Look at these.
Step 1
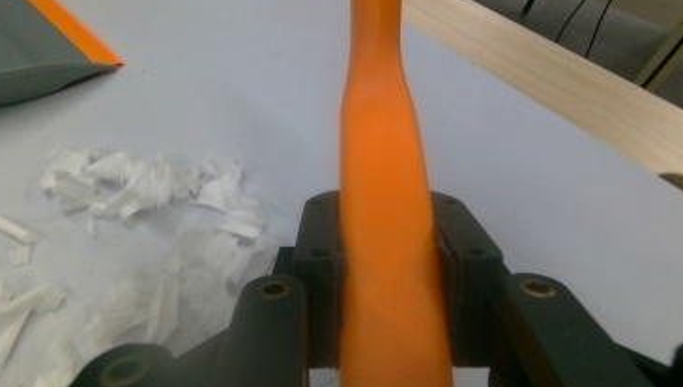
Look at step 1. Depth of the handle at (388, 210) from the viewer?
The handle at (388, 210) sits 8.1 centimetres from the camera.
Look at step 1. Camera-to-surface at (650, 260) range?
Along the camera's viewing axis, the surface at (650, 260) is 19.2 centimetres out.
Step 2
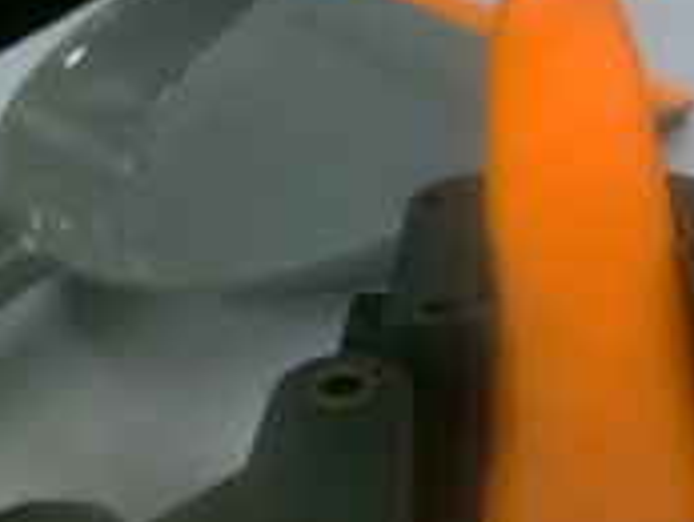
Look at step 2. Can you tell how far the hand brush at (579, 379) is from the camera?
The range from the camera to the hand brush at (579, 379) is 7.7 centimetres.
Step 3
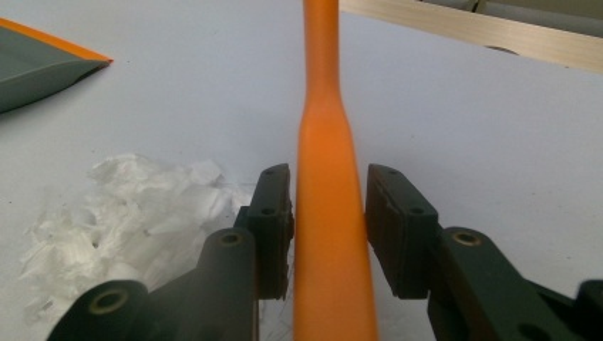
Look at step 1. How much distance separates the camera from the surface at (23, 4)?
The camera sees the surface at (23, 4) at a depth of 27.8 centimetres.
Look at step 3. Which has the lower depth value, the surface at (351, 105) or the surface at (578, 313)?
Measured from the camera, the closer of the surface at (351, 105) and the surface at (578, 313) is the surface at (578, 313).
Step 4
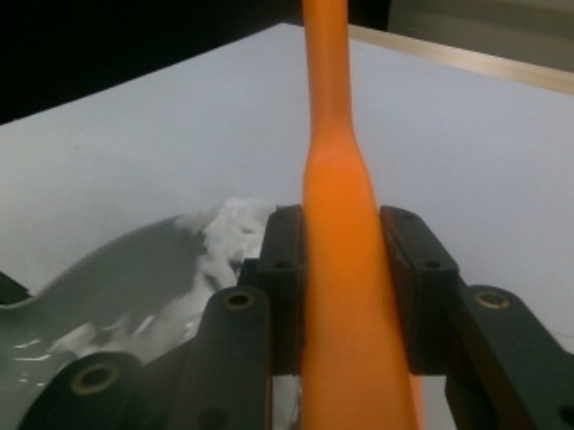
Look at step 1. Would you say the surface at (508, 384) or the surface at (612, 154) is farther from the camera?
Of the surface at (508, 384) and the surface at (612, 154), the more remote from the camera is the surface at (612, 154).
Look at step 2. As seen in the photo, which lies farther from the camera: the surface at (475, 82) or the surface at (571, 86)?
Of the surface at (475, 82) and the surface at (571, 86), the one farther from the camera is the surface at (475, 82).
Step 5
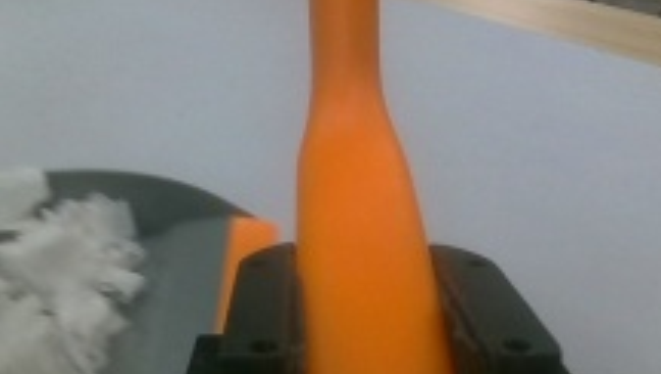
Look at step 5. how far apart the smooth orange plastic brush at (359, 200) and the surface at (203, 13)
Going straight from the smooth orange plastic brush at (359, 200) to the surface at (203, 13) covers 30.7 centimetres.
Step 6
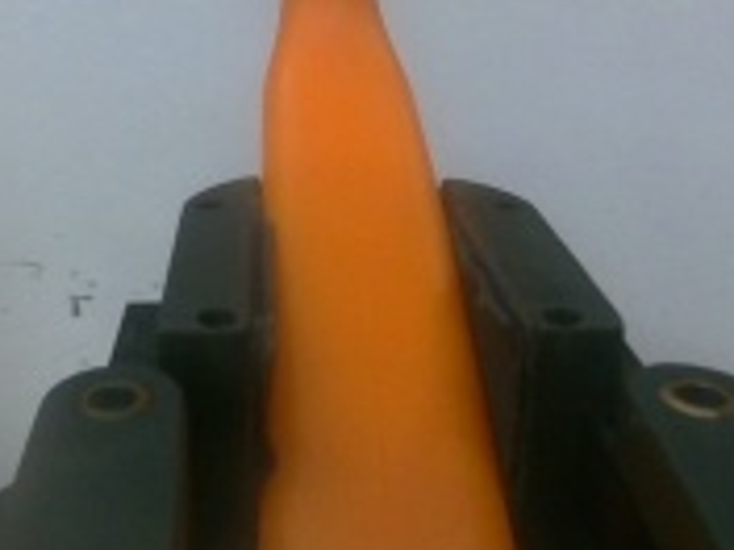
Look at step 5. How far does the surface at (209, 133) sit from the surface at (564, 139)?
The segment joining the surface at (564, 139) and the surface at (209, 133) has a length of 15.4 centimetres.
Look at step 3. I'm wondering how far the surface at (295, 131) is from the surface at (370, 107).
Straight-line distance, the surface at (370, 107) to the surface at (295, 131): 5.9 centimetres.
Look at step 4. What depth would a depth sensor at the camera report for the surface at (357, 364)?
The camera depth at the surface at (357, 364) is 7.2 centimetres.
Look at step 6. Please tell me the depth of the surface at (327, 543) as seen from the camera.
The estimated depth of the surface at (327, 543) from the camera is 7.7 centimetres.
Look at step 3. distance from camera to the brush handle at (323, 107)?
In camera coordinates, the brush handle at (323, 107) has a depth of 9.7 centimetres.
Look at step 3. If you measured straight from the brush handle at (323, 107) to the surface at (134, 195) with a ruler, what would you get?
Measured point to point, the brush handle at (323, 107) and the surface at (134, 195) are 14.5 centimetres apart.
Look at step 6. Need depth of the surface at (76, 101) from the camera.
The distance between the lens and the surface at (76, 101) is 30.3 centimetres.
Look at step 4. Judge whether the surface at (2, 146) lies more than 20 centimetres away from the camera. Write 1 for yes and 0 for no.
1
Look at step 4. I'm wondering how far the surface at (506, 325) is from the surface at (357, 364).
The real-world distance between the surface at (357, 364) and the surface at (506, 325) is approximately 2.7 centimetres.
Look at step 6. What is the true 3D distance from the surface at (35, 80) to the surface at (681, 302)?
The estimated distance from the surface at (681, 302) to the surface at (35, 80) is 22.7 centimetres.
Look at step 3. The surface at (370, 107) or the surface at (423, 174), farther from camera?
Of the surface at (370, 107) and the surface at (423, 174), the one farther from the camera is the surface at (370, 107).
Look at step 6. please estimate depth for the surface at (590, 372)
The surface at (590, 372) sits 8.0 centimetres from the camera.
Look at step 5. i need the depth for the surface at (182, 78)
In camera coordinates, the surface at (182, 78) has a depth of 34.4 centimetres.
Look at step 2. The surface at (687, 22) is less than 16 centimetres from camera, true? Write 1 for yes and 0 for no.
0
